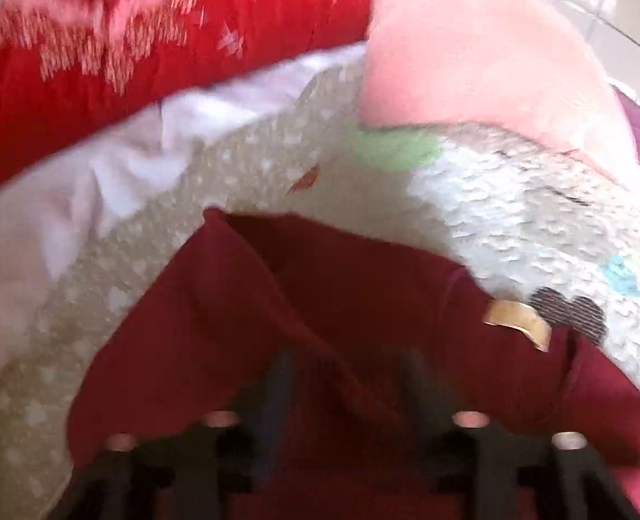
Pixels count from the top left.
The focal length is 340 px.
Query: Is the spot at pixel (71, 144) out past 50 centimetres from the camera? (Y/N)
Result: N
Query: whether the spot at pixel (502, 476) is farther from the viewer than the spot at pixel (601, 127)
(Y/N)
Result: N
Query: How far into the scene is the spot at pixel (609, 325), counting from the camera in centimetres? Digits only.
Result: 19.0
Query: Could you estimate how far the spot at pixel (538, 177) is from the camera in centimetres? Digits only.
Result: 27.8
